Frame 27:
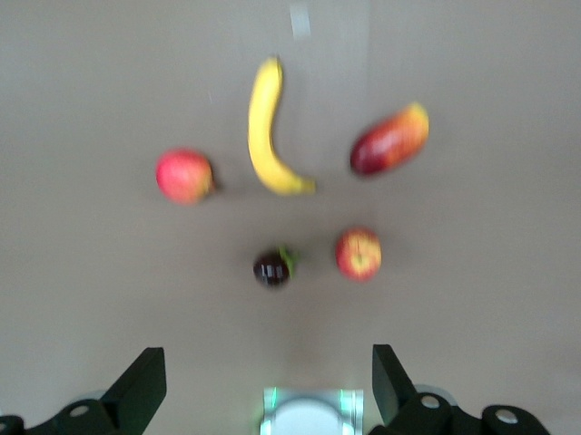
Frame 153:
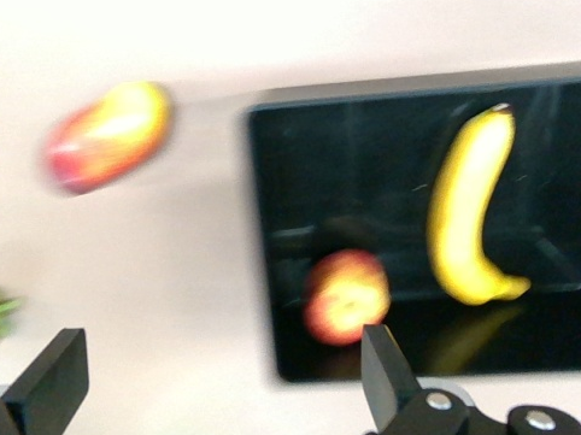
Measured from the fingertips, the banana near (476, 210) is 31.0 centimeters away.
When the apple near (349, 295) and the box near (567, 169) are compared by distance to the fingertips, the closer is the apple.
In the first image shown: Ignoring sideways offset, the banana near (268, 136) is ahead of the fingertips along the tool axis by 34.9 centimeters.
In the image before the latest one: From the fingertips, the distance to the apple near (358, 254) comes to 36.1 centimeters.
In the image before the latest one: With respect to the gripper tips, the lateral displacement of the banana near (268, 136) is 2.6 centimeters to the left.
